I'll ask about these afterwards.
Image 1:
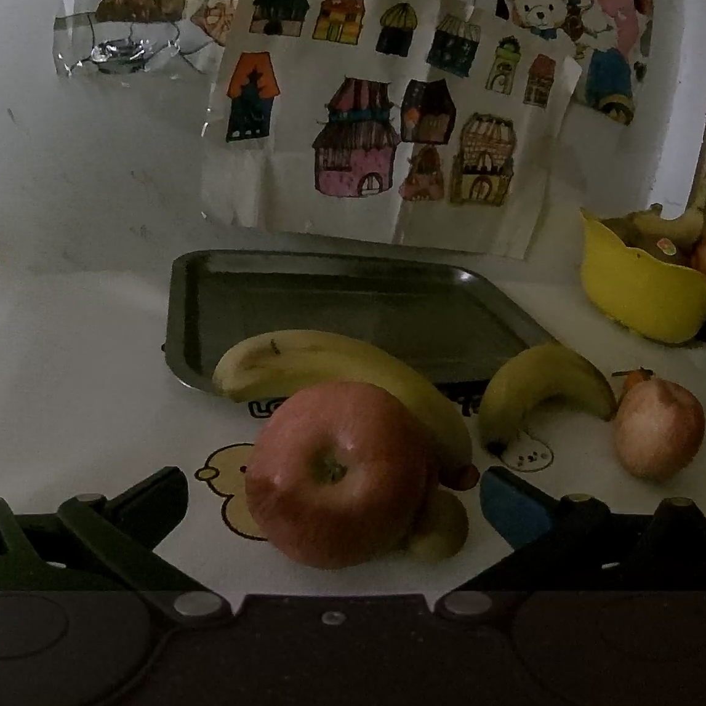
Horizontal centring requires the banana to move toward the left.
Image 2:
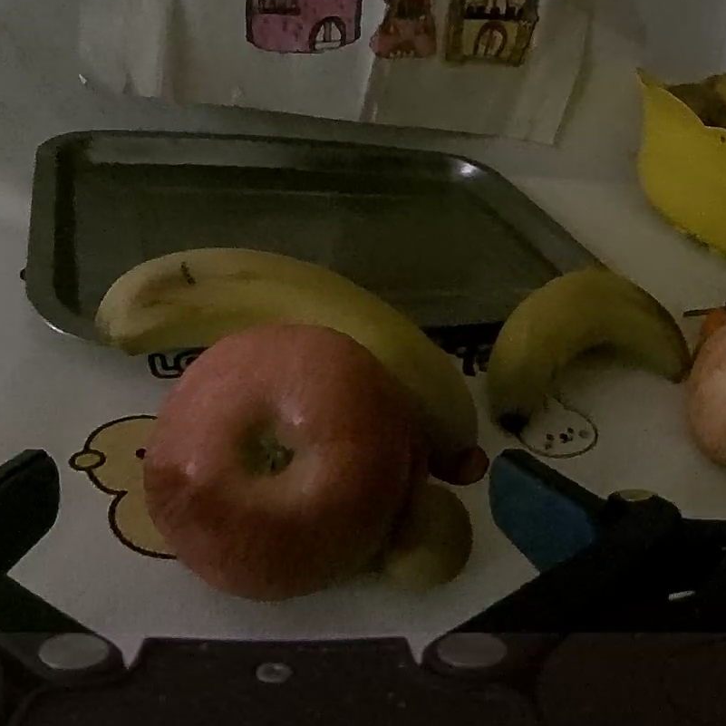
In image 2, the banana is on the right.
